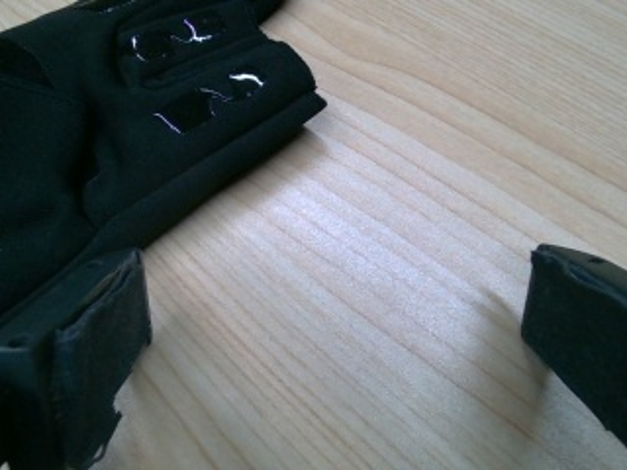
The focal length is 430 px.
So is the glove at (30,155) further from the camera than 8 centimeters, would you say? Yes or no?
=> Yes.
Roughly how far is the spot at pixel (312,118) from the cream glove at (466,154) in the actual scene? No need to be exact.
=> No cream glove in view.
